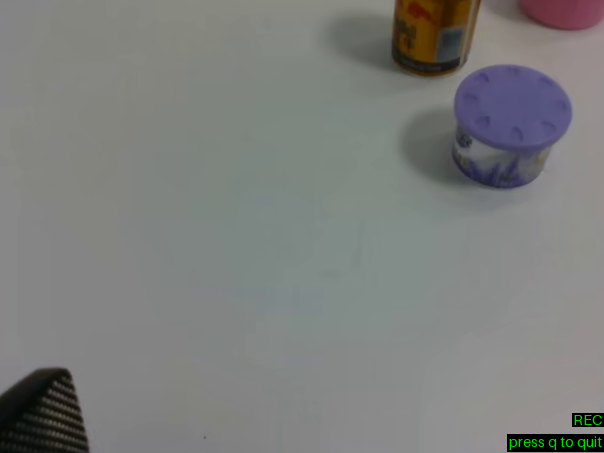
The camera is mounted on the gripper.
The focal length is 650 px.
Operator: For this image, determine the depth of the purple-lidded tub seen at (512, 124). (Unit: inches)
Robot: 17.1
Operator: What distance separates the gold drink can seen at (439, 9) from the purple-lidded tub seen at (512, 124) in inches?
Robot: 4.3
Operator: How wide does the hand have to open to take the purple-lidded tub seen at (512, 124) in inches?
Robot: 2.9
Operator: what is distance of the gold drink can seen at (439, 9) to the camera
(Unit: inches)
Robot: 18.8
